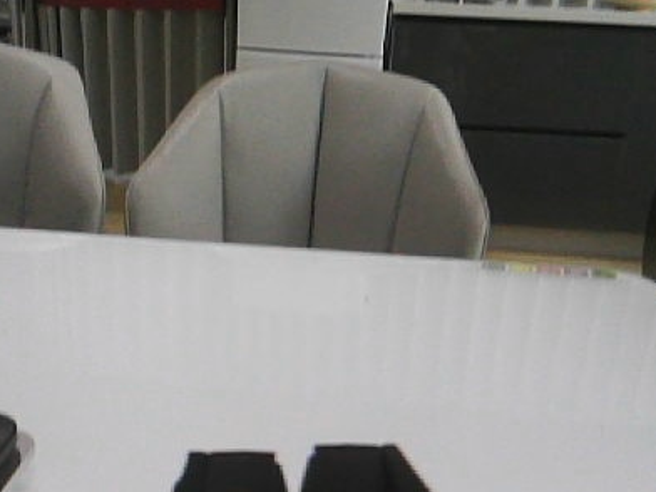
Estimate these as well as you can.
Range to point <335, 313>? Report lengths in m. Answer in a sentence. Measured from the camera, point <335, 313> is 0.728 m away.
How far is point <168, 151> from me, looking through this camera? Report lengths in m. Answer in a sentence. From where the picture was taken, point <168, 151> is about 1.117 m away.
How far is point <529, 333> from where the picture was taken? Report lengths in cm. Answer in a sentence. From the lens, point <529, 333> is about 71.2 cm away.
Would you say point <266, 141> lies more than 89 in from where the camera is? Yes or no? no
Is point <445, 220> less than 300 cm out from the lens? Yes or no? yes
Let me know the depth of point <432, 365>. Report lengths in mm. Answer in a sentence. The depth of point <432, 365> is 639 mm.
